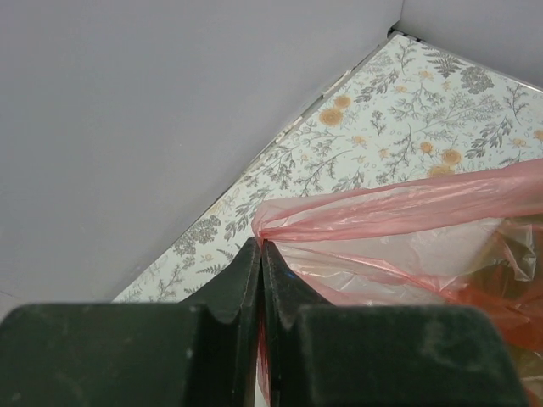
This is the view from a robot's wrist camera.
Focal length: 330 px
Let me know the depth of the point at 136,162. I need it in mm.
388mm
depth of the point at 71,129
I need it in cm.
31cm
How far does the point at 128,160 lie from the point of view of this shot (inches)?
15in
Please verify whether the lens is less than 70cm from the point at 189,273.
yes
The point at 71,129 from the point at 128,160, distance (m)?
0.08m
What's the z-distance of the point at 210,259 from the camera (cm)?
48cm
